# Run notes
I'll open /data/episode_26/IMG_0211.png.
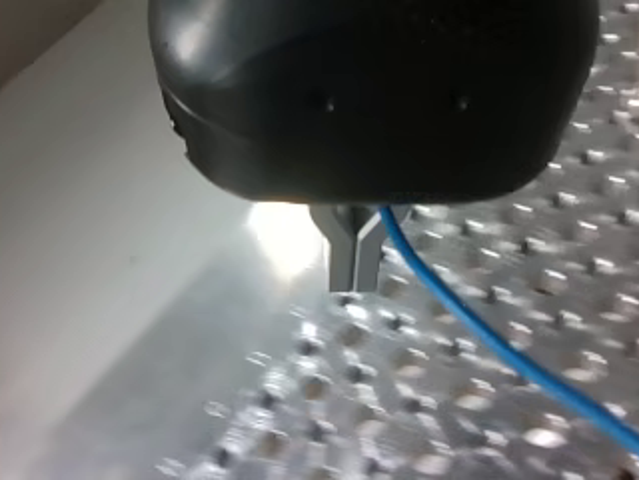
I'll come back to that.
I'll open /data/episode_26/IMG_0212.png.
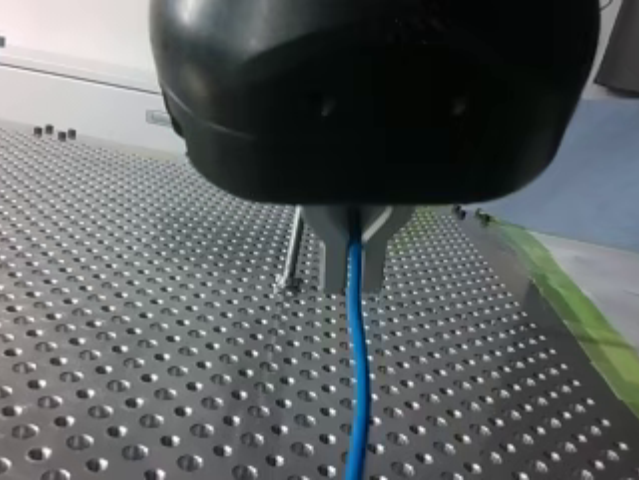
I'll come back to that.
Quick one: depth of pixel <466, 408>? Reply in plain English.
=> In this image, the depth of pixel <466, 408> is roughly 29.3 cm.
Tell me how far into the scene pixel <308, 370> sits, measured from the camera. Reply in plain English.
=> Pixel <308, 370> sits 29.8 cm from the camera.
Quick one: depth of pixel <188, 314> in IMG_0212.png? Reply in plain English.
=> Pixel <188, 314> in IMG_0212.png lies at roughly 33.2 cm from the camera.
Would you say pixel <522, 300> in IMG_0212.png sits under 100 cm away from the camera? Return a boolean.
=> True
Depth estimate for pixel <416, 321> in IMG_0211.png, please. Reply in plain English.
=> Seen from the camera, pixel <416, 321> in IMG_0211.png lies at a depth of 18.3 cm.
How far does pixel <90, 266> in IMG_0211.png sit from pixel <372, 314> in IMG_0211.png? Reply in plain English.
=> distance from pixel <372, 314> in IMG_0211.png to pixel <90, 266> in IMG_0211.png is roughly 12.8 cm
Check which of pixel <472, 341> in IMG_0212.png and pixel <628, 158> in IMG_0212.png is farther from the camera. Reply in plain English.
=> Seen from the camera, of pixel <472, 341> in IMG_0212.png and pixel <628, 158> in IMG_0212.png the further one is pixel <628, 158> in IMG_0212.png.
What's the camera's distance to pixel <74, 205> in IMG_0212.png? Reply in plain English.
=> Seen from the camera, pixel <74, 205> in IMG_0212.png lies at a depth of 48.7 cm.
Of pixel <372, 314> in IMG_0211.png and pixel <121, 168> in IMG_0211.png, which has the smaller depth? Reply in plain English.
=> When pixel <372, 314> in IMG_0211.png and pixel <121, 168> in IMG_0211.png are compared by distance to the camera, the closer is pixel <372, 314> in IMG_0211.png.
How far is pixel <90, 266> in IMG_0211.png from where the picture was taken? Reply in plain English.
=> The distance from the camera to pixel <90, 266> in IMG_0211.png is 25.0 cm.
